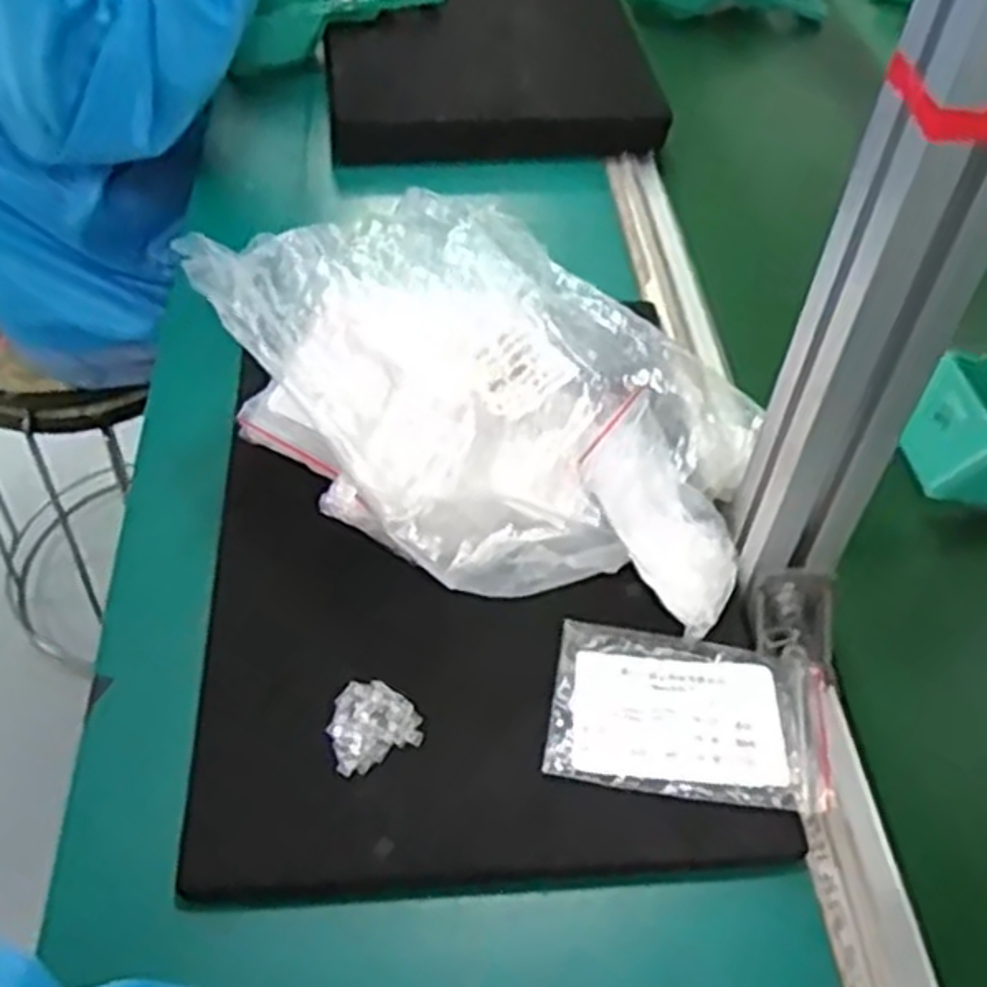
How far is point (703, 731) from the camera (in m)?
0.450
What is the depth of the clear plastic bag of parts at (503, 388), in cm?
53.7
